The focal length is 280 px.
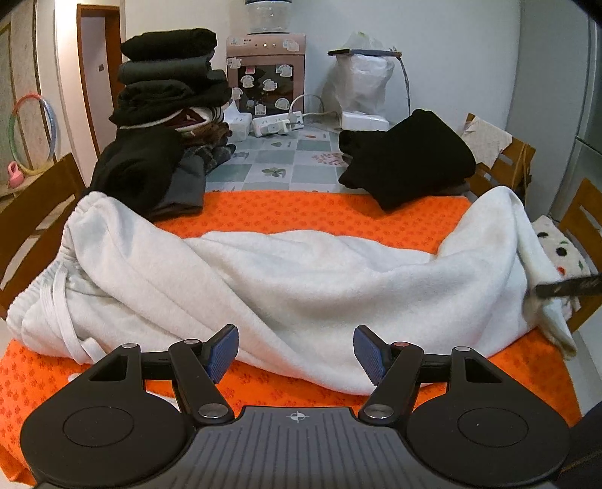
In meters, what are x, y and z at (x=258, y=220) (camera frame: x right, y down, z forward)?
(-0.064, -0.072, 0.465)

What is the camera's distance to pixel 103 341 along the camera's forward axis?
22.1 cm

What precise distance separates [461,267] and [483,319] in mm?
59

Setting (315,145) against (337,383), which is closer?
(337,383)

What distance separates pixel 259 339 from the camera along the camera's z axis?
23.1 cm

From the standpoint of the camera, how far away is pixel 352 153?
2.025 ft

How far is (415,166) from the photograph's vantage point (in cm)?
48.6

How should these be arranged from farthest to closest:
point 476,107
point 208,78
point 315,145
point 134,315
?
point 476,107, point 315,145, point 208,78, point 134,315

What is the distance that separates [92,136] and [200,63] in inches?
105.87

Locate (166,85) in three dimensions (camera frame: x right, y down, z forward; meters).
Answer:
(-0.271, -0.367, 0.453)

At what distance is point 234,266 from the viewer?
26.0cm

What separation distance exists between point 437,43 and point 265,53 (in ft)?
2.583

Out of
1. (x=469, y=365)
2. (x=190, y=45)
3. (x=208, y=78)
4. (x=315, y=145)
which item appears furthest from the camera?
(x=315, y=145)

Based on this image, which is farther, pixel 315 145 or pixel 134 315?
pixel 315 145

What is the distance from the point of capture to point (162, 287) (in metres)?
0.263

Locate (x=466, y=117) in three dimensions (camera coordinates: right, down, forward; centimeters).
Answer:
(83.5, -72.4, 107.7)

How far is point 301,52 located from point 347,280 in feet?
2.961

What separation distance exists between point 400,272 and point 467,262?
0.084m

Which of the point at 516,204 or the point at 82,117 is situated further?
the point at 82,117

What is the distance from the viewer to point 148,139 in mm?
451

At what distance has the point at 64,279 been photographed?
10.40 inches

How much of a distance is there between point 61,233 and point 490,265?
82.5 cm

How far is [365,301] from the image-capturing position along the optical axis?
9.74 inches
